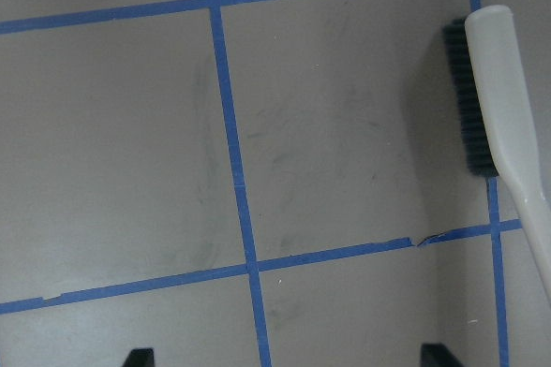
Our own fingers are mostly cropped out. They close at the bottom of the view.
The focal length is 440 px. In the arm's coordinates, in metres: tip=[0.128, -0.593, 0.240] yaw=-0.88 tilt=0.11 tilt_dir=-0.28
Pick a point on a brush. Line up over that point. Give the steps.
Brush: at (503, 114)
Going straight down, the gripper lands at: (244, 252)
Gap right in the image ≈ 0.209 m
Gap up in the image ≈ 0.115 m
Image right, in the arm's axes = (cos(yaw), sin(yaw)) = (cos(-0.88), sin(-0.88)) = (0.637, -0.771)
Image up, in the arm's axes = (-sin(yaw), cos(yaw)) = (0.771, 0.637)
Move = gap right · image right + gap up · image up = 0.209 · (0.637, -0.771) + 0.115 · (0.771, 0.637) = (0.222, -0.088) m
New position = tip + move = (0.128, -0.593) + (0.222, -0.088) = (0.350, -0.681) m
Length of the move = √(0.222² + (-0.088)²) = 0.239 m
Lined up before moving (within 0.02 m)? 0.239 ≥ 0.02, so no
